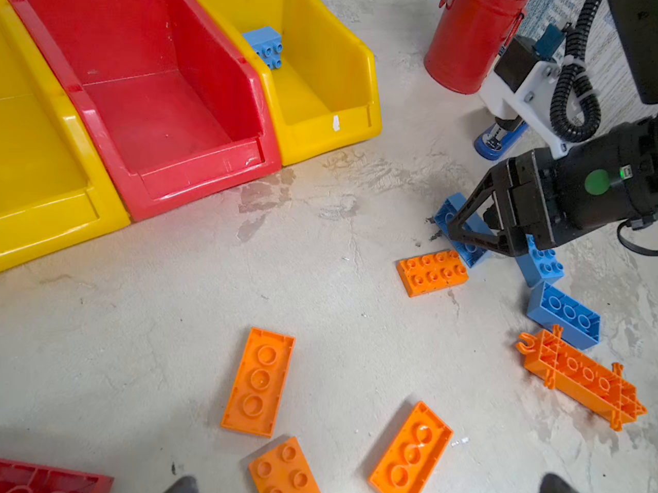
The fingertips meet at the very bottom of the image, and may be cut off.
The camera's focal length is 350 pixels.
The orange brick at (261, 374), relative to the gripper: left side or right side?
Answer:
left
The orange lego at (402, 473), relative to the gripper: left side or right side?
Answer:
right
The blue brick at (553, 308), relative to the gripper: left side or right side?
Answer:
right
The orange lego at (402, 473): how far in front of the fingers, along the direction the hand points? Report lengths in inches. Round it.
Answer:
4
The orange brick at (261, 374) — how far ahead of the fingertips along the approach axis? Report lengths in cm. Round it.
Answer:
13
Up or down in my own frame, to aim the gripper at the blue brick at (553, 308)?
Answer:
down
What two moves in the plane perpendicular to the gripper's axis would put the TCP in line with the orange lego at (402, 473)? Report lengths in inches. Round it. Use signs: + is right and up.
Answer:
(1, -5)
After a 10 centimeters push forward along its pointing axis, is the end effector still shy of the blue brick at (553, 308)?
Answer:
yes
